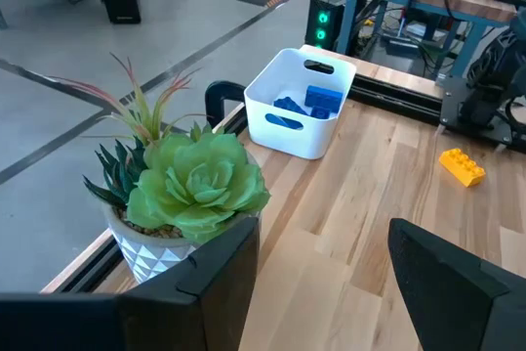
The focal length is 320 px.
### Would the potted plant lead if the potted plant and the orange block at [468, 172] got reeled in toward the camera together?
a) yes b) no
a)

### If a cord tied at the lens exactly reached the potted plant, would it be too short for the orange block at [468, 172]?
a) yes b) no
a)

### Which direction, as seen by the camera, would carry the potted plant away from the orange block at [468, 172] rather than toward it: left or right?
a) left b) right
a)

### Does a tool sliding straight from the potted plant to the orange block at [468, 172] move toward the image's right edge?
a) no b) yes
b)

